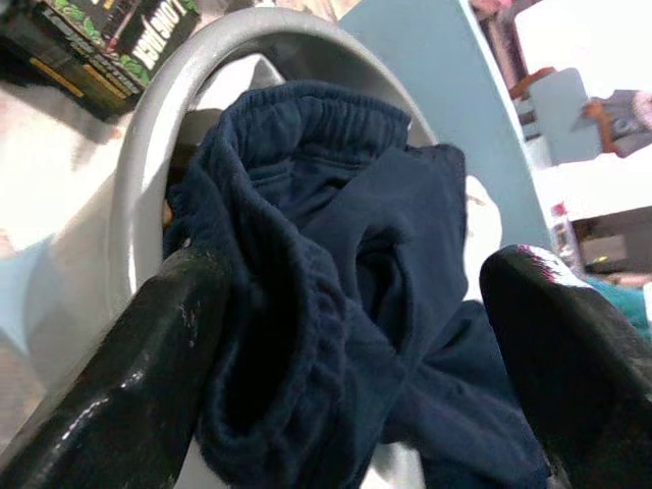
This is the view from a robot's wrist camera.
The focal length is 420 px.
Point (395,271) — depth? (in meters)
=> 0.184
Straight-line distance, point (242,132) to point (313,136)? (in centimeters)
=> 6.4
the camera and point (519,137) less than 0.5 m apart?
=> yes
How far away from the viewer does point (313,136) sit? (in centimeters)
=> 20.8
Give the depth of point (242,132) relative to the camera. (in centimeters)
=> 15.0
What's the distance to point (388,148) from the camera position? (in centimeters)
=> 23.0
